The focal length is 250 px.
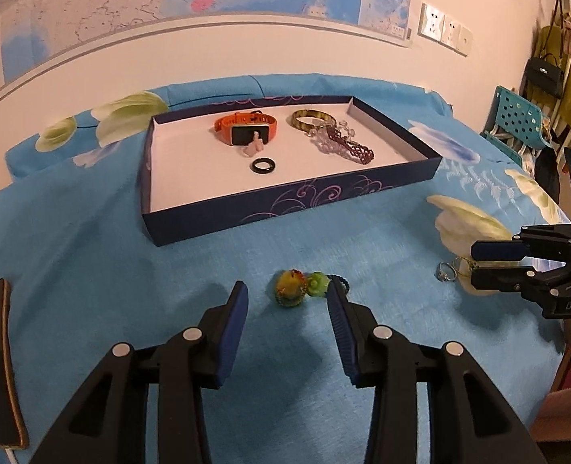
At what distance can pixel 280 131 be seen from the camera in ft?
0.948

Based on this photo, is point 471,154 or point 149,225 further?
point 471,154

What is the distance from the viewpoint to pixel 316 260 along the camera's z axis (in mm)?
167

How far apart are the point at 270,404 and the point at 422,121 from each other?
50.1 cm

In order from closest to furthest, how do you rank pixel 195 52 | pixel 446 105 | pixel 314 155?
pixel 314 155 < pixel 195 52 < pixel 446 105

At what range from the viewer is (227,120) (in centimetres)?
27.4

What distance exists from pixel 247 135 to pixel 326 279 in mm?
178

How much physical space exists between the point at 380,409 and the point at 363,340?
0.030 m

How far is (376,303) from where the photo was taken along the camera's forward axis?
5.80 inches

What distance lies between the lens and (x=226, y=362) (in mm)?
75

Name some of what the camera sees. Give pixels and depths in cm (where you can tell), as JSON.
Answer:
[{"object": "dark box", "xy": [285, 201], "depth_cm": 18.3}, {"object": "colourful hair tie", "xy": [301, 287]}]

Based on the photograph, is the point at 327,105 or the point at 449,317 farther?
the point at 327,105

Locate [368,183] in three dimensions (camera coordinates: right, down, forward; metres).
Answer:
(0.074, -0.043, 0.208)

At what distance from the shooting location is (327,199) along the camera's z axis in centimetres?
20.1

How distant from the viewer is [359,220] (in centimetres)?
19.6

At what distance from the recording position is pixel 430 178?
0.252 m

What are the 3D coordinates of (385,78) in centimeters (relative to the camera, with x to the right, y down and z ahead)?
(21.8, -33.4, 43.4)

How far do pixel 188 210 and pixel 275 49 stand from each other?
13.21 inches
